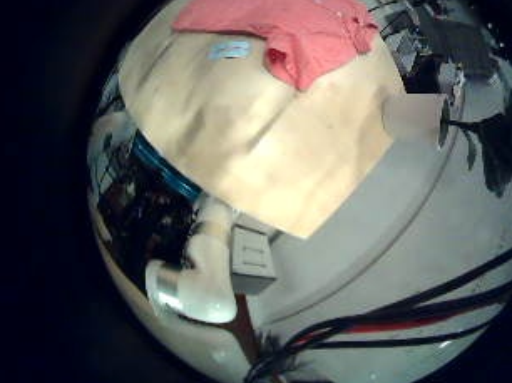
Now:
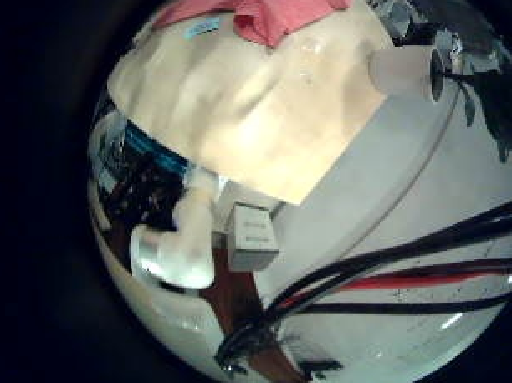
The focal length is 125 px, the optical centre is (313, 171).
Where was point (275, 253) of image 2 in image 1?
[272, 280]
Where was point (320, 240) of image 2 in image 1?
[319, 271]
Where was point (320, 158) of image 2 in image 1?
[331, 197]
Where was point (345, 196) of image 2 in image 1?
[348, 229]
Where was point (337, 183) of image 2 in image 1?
[340, 215]
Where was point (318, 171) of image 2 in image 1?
[328, 208]
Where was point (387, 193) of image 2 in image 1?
[389, 227]
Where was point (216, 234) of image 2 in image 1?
hidden
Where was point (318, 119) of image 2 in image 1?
[334, 162]
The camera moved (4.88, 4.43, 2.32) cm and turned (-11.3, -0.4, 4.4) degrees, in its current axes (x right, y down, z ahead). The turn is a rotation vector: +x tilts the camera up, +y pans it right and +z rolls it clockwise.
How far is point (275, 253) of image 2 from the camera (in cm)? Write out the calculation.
Match in image 1: (272, 280)
Lens distortion: too large to triangulate
Estimated depth ≈ 96.4 cm
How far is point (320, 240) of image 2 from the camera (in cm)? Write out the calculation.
Match in image 1: (319, 271)
Lens distortion: too large to triangulate
Estimated depth ≈ 86.1 cm
